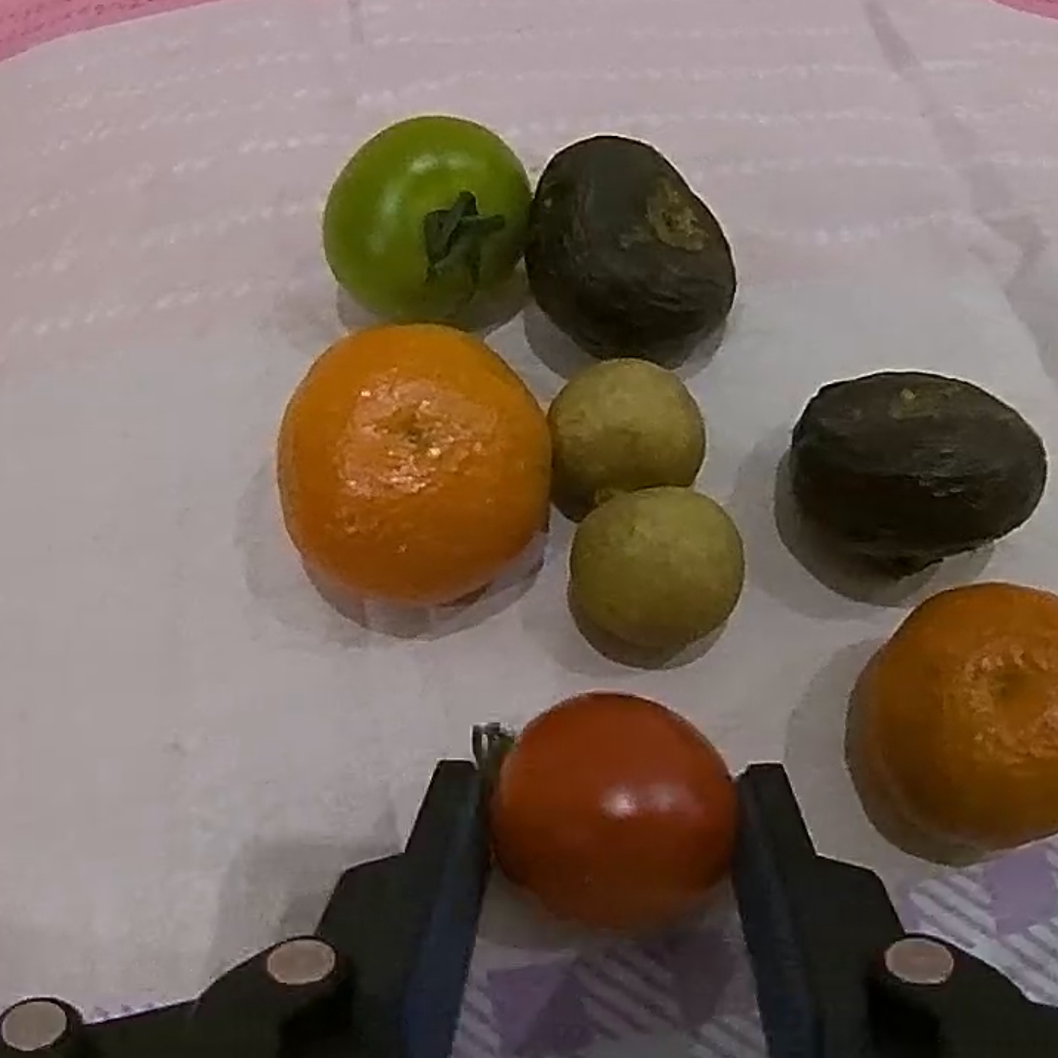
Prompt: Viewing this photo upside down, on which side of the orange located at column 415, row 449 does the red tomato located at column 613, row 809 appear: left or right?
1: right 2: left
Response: 2

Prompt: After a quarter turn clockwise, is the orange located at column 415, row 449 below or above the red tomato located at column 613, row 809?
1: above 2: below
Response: 1

